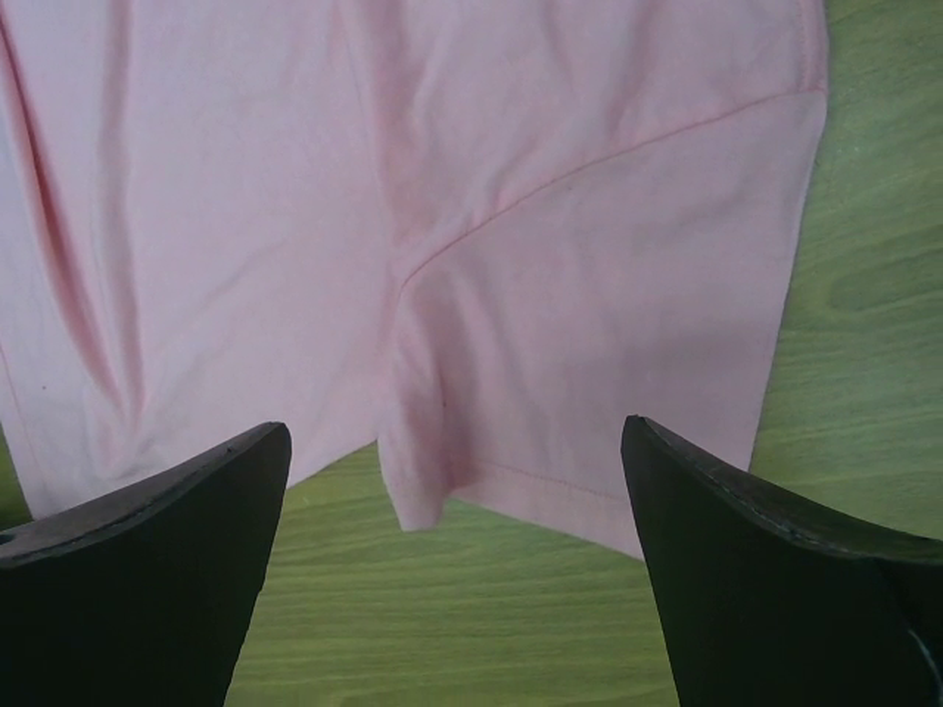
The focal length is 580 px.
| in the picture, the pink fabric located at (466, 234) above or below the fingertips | above |
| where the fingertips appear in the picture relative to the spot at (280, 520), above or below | above |
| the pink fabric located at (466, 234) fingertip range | 12.7 cm |
